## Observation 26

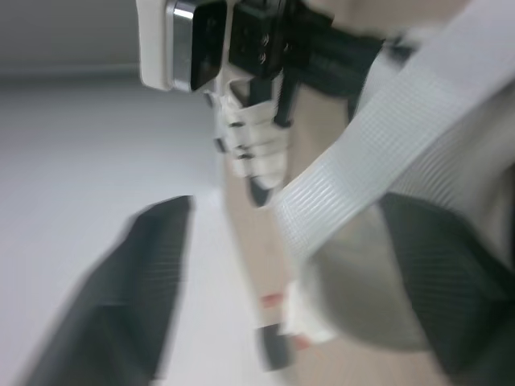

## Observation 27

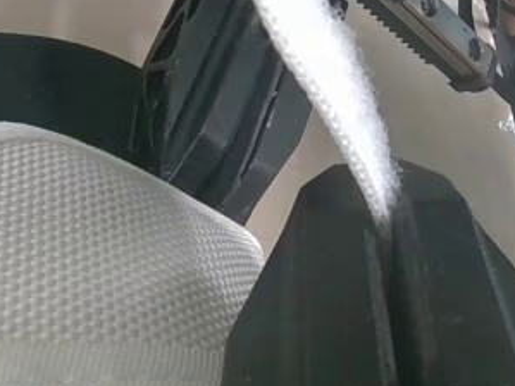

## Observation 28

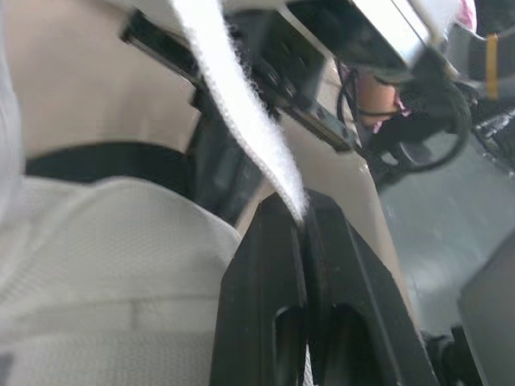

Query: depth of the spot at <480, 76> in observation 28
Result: 28.5 cm
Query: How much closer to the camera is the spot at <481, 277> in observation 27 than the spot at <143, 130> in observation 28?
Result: 14.4 cm
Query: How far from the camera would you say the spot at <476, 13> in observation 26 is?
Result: 9.1 cm
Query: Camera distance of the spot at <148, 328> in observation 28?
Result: 8.1 cm
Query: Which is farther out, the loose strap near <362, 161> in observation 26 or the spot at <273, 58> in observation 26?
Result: the spot at <273, 58> in observation 26
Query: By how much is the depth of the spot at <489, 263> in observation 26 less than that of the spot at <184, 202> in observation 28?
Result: 4.5 cm
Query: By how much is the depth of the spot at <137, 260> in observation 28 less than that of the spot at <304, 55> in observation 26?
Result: 7.7 cm
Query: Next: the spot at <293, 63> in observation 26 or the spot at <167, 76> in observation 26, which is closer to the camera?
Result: the spot at <167, 76> in observation 26
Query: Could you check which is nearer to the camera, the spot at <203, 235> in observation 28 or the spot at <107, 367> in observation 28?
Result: the spot at <107, 367> in observation 28
